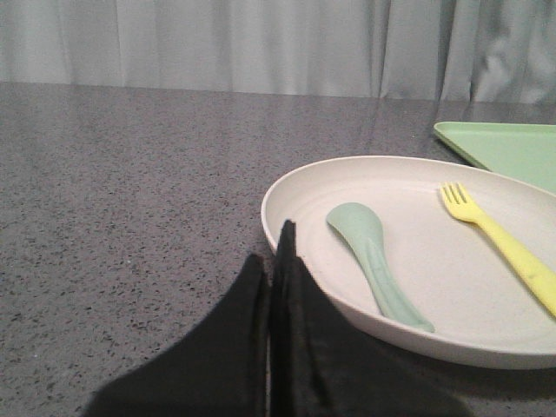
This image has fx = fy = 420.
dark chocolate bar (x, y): not in the image
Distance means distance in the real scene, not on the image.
point-to-point distance the point at (x=102, y=302)–the point at (x=461, y=236): 242 mm
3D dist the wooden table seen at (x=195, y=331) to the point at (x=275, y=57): not found
the small grey-green spoon camera range: 257 mm
the point at (x=285, y=259) depth from viewpoint: 116 mm
